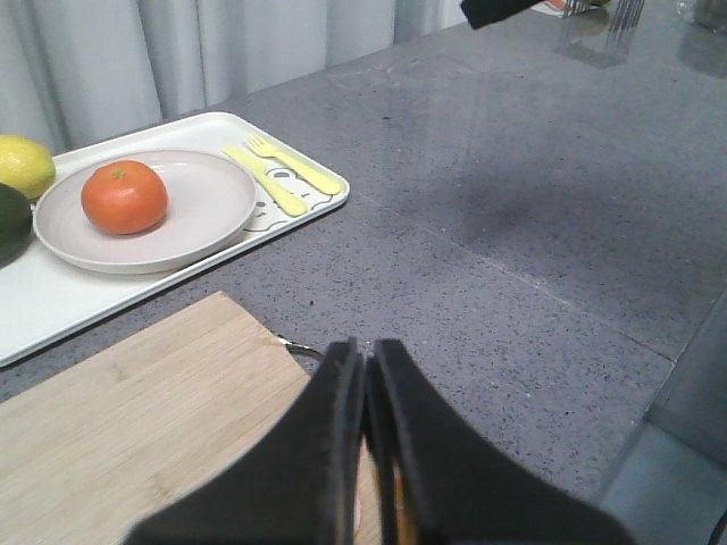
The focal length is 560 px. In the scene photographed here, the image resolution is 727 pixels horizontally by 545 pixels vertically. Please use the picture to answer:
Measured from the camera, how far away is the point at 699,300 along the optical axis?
0.486m

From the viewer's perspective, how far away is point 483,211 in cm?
58.4

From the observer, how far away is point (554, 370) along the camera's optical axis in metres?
0.417

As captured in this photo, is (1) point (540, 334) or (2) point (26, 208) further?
(2) point (26, 208)

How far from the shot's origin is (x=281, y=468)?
0.232 ft

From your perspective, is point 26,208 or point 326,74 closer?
point 26,208

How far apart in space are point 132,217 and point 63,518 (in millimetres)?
260

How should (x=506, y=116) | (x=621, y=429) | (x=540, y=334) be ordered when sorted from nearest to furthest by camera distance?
(x=621, y=429) → (x=540, y=334) → (x=506, y=116)

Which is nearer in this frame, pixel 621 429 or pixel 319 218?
pixel 621 429

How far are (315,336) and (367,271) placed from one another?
89 millimetres

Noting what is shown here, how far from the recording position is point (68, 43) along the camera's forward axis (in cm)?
62.9

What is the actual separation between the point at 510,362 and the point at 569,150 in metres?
0.379

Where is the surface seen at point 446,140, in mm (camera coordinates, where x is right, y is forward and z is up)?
(106, 717, 138)

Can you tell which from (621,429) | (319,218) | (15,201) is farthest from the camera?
(319,218)

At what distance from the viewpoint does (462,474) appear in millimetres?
70

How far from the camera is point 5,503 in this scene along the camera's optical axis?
1.006 feet

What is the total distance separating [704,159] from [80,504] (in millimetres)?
737

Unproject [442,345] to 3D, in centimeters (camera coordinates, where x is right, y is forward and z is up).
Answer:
(6.0, 43.1, -7.6)

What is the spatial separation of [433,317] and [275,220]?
0.193 meters

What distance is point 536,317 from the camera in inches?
18.13

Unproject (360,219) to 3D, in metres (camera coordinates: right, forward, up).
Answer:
(-0.004, 0.564, 0.028)

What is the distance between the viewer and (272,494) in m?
0.064

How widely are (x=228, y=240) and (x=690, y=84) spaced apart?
2.628 ft
